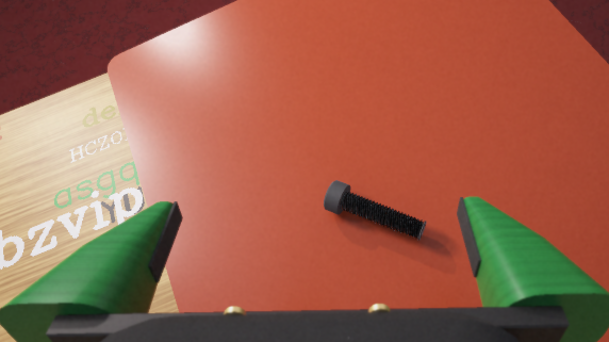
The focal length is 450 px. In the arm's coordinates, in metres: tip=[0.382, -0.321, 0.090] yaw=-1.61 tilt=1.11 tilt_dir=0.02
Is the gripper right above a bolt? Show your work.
Bolt: at (371, 210)
Spot straight below the gripper: (353, 265)
Gap right in the picture ≈ 0.011 m
Gap up in the picture ≈ 0.028 m
Picture right, in the arm's axes = (cos(yaw), sin(yaw)) = (cos(-1.61), sin(-1.61)) = (-0.039, -0.999)
Picture up, in the arm's axes = (-sin(yaw), cos(yaw)) = (0.999, -0.039)
Move = gap right * picture right + gap up * picture up = 0.011 * (-0.039, -0.999) + 0.028 * (0.999, -0.039) = (0.028, -0.012) m
New position = tip + move = (0.382, -0.321) + (0.028, -0.012) = (0.410, -0.333) m
Length of the move = sqrt(0.028^2 + (-0.012)^2) = 0.030 m
Lined up (within 0.02 m)? 0.030 >= 0.02, so no
